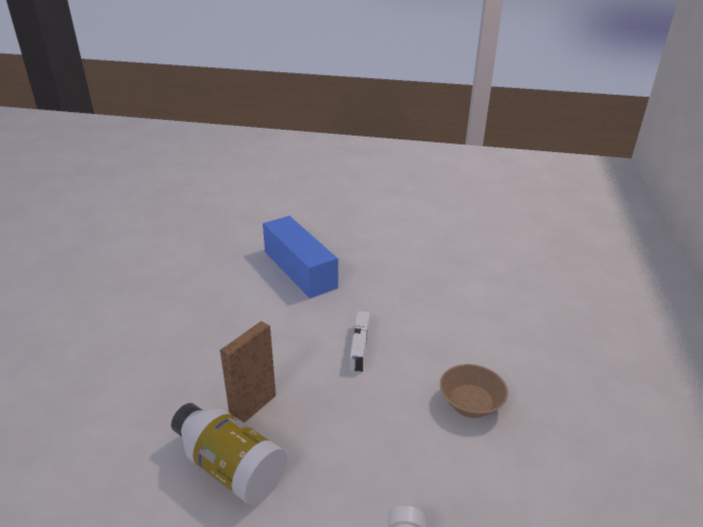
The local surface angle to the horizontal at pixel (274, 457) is 89°.
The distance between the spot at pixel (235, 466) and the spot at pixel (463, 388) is 0.25 metres.
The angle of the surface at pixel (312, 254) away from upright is 90°.
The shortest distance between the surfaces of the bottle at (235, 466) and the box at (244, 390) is 0.01 metres.
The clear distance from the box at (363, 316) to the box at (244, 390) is 0.08 metres.
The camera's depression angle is 33°.
